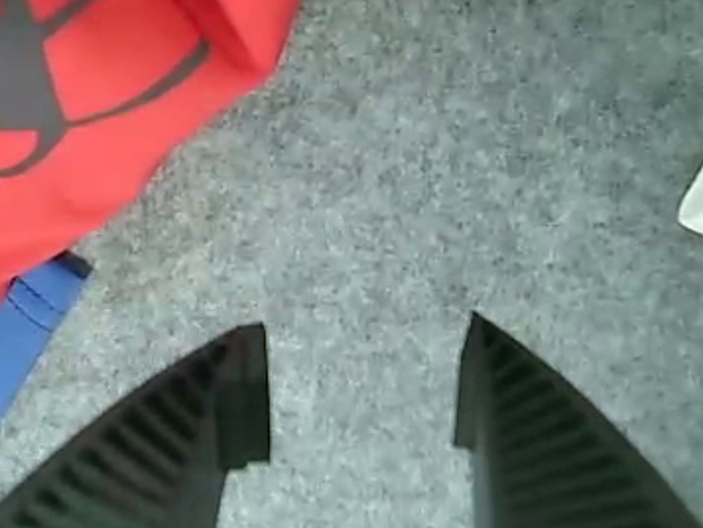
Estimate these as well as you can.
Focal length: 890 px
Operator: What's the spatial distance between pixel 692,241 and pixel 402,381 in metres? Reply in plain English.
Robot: approx 0.080 metres
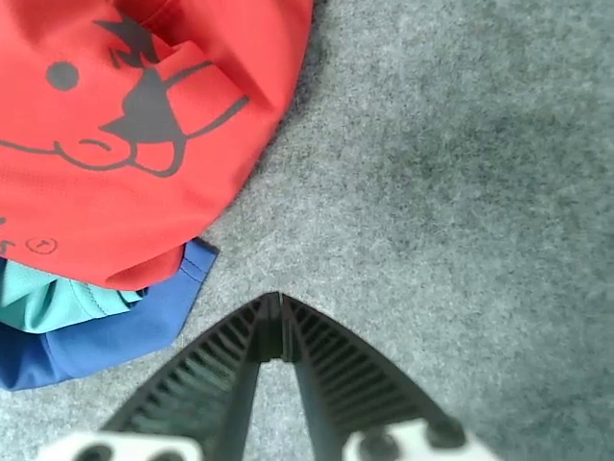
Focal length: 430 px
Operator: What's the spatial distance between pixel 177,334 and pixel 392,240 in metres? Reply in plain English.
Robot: approx 0.121 metres
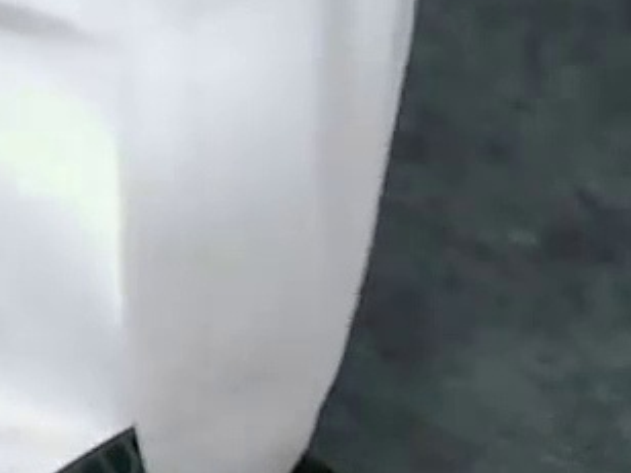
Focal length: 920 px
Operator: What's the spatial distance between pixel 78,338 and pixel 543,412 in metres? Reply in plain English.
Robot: approx 0.070 metres
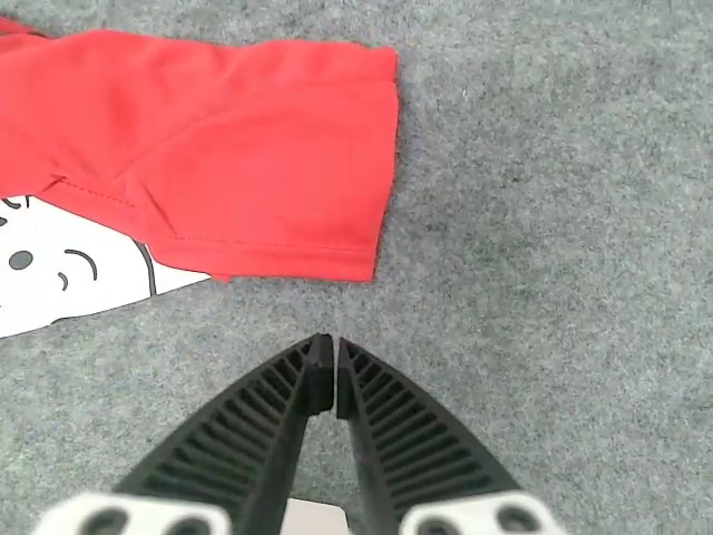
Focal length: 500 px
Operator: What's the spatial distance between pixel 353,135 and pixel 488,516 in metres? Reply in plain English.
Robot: approx 0.204 metres
